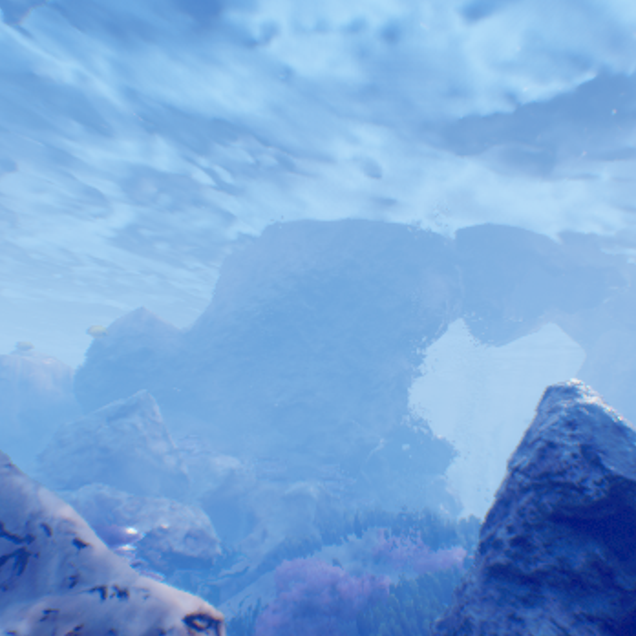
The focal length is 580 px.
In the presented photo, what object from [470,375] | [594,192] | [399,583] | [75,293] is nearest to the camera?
[399,583]

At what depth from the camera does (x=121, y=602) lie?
17.0ft

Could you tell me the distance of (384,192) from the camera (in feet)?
67.4

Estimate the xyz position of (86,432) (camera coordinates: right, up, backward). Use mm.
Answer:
(-6224, -3147, -16274)

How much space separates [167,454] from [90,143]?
1013 cm

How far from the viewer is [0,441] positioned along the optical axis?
21.8 meters

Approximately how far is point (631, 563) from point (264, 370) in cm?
1793

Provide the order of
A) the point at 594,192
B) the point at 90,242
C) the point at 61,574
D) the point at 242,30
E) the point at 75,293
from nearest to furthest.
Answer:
the point at 61,574, the point at 242,30, the point at 594,192, the point at 90,242, the point at 75,293

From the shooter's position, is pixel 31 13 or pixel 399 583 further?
pixel 31 13

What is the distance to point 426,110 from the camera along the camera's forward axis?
15.5m

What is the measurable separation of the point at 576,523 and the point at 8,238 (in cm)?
3077

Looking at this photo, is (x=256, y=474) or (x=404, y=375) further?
(x=404, y=375)

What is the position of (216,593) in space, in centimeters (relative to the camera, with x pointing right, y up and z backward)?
(-226, -627, -1323)

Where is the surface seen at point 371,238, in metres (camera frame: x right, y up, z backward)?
(2.19, 3.07, -23.03)

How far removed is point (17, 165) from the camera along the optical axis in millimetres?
21513

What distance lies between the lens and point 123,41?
14.2m

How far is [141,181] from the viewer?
71.5 feet

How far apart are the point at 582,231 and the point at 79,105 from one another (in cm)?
1773

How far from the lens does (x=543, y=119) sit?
1525 cm

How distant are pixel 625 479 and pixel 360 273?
59.6 feet

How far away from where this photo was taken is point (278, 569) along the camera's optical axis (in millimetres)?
14027

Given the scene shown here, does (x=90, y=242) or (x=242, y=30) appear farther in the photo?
(x=90, y=242)

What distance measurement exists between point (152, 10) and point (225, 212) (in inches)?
437
